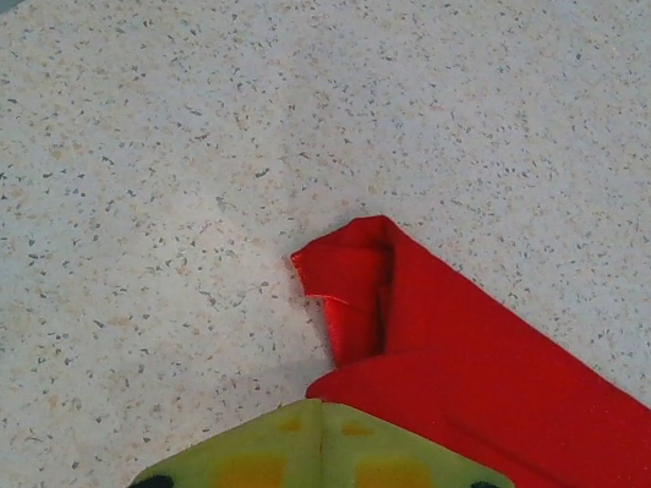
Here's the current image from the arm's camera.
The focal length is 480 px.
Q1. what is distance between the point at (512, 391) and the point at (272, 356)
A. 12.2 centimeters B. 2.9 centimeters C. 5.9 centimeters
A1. A. 12.2 centimeters

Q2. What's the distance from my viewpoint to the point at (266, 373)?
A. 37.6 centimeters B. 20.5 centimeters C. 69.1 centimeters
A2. B. 20.5 centimeters

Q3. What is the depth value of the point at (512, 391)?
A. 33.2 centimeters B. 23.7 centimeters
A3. B. 23.7 centimeters

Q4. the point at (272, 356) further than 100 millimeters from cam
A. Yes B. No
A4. A. Yes

